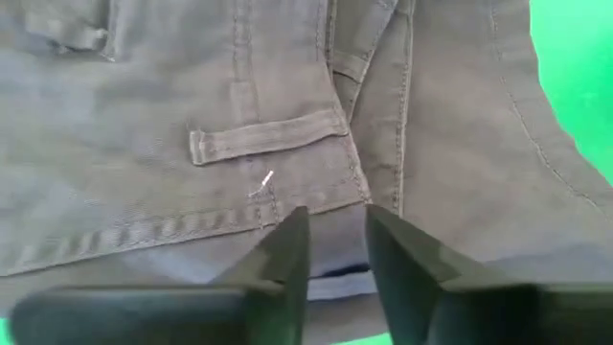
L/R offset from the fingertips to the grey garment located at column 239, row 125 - Left: 0.038 m.
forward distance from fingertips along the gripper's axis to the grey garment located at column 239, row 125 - 0.032 m.
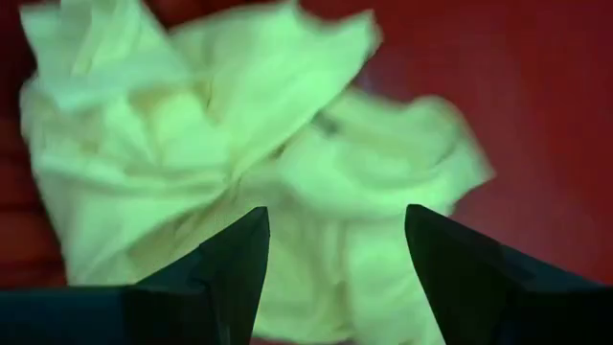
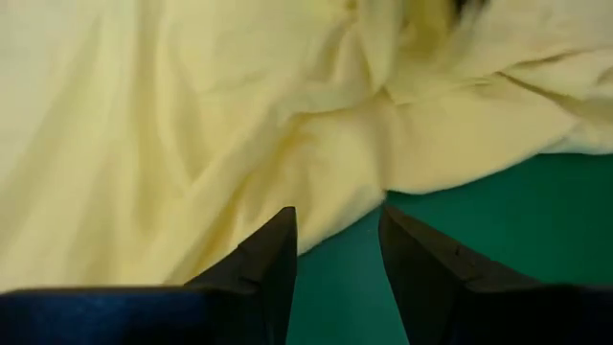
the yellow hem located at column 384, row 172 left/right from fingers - Right: 0.040 m.
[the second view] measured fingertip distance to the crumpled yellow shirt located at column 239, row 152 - 0.146 m.
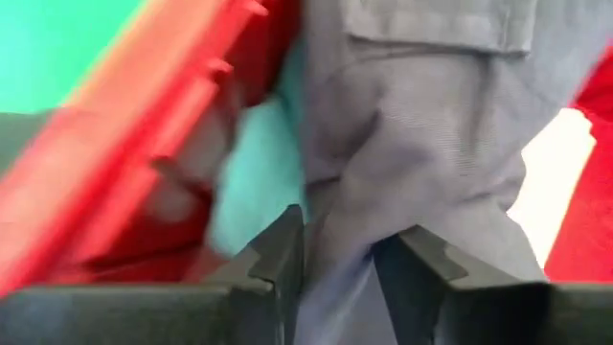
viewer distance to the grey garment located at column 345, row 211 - 0.090 m.
